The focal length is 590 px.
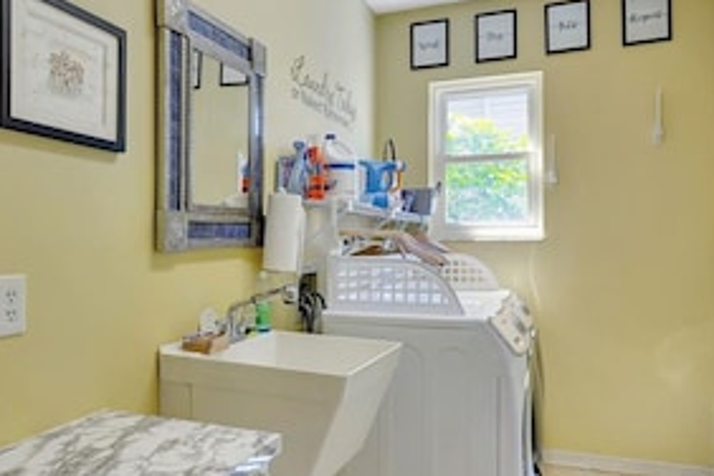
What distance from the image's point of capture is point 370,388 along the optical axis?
67.5 inches

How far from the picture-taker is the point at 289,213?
7.10ft

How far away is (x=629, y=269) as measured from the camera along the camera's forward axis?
3425 millimetres

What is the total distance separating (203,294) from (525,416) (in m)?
1.46

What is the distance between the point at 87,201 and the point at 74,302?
0.81 feet

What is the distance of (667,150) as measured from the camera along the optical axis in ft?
11.1

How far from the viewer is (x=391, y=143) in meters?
3.76

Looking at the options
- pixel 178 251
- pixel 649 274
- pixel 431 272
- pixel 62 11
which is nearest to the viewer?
pixel 62 11

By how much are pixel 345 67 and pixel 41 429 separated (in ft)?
8.20

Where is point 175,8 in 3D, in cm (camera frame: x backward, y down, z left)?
(-168, -66, 54)

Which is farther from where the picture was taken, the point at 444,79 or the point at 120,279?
the point at 444,79

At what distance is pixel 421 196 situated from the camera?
3.37 meters

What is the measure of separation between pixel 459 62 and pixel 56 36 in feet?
9.16

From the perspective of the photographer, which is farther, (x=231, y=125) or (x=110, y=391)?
(x=231, y=125)

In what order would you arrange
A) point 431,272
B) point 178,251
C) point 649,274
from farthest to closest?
point 649,274, point 431,272, point 178,251

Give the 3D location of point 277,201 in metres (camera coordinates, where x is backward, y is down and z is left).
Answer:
(-2.16, -0.13, 0.31)

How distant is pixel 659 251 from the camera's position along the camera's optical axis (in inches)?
133

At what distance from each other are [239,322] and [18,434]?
878mm

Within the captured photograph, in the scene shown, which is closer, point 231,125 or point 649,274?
point 231,125

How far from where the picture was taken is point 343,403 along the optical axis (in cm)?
149

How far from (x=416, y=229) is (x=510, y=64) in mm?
1106

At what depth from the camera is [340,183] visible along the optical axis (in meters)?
2.59

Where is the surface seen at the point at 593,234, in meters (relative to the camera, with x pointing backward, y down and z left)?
(-3.47, -0.02, -1.28)
